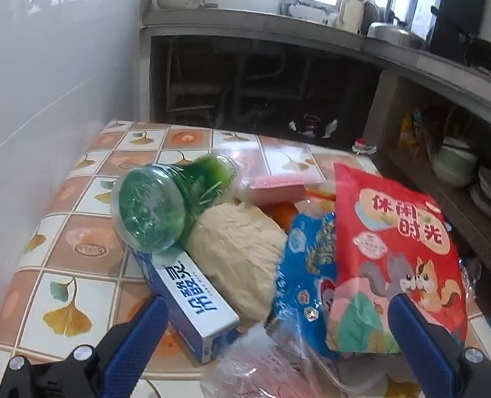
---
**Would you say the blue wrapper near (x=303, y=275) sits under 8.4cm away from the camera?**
Nope.

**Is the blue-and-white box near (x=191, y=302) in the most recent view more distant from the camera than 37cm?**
Nope.

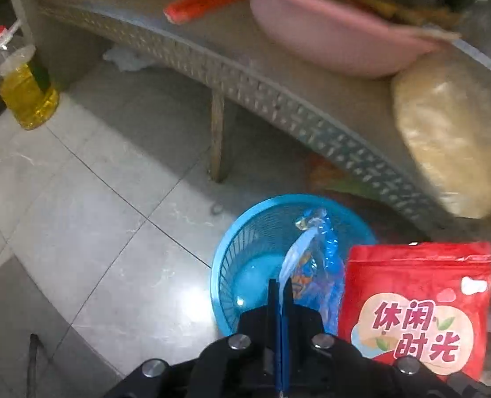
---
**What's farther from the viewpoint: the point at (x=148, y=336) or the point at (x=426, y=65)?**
point at (x=148, y=336)

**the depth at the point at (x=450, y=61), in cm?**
18.0

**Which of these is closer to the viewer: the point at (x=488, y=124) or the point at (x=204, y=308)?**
point at (x=488, y=124)

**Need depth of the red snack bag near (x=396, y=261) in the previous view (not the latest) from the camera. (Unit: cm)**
18.6

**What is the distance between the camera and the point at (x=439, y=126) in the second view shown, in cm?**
21.0

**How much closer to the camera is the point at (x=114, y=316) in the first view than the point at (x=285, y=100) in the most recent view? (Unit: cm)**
4.2

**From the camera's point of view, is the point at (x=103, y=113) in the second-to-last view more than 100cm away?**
Nope.

